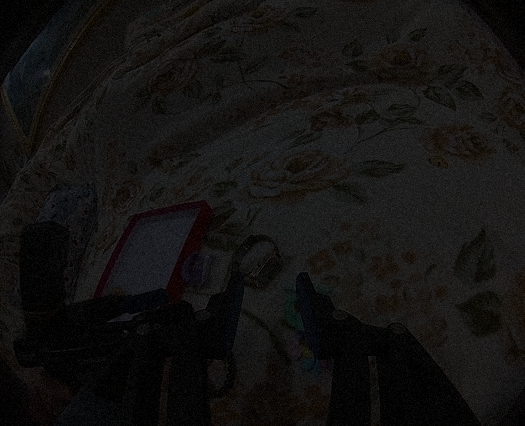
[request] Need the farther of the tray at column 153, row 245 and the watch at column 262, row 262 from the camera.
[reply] It's the tray.
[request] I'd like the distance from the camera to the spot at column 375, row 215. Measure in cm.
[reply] Approximately 18.4 cm.
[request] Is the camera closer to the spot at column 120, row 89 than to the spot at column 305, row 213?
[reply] no
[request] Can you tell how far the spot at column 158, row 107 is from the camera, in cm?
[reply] Looks like 42.0 cm.
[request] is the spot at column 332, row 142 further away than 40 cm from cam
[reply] no
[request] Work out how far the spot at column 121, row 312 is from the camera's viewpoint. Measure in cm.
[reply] Looks like 15.7 cm.
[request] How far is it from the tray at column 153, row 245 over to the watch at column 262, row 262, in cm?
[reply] Best guess: 23.4 cm.
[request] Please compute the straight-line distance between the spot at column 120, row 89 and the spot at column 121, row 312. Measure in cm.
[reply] That's roughly 60.5 cm.
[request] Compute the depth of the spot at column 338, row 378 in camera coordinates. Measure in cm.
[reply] Depth: 4.7 cm.
